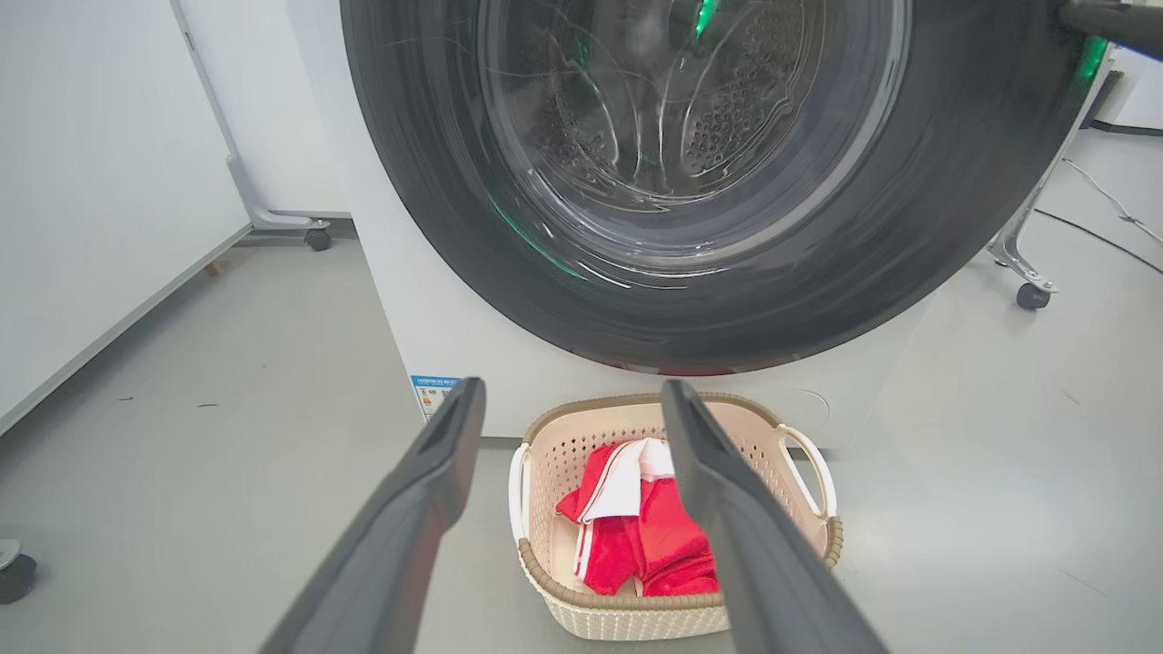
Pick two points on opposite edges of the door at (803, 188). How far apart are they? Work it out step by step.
True size ≈ 45.8 cm
Edge pixels: (394, 188), (1037, 188)
Size in pixels = 1037 - 394 = 643 px
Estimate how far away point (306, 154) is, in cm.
99.5
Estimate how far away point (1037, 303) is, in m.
0.896
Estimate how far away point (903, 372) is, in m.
0.754
